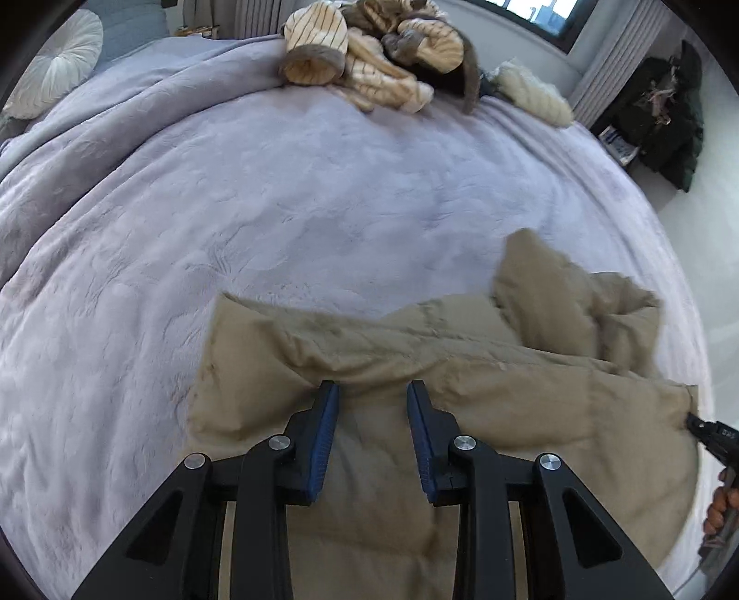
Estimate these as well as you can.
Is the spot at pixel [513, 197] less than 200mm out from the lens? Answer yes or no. No
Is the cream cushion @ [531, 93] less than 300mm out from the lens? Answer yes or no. No
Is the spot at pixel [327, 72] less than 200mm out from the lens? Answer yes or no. No
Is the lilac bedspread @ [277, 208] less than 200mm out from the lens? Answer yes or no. No
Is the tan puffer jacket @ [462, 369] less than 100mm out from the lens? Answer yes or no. No
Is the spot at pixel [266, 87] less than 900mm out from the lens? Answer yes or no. Yes
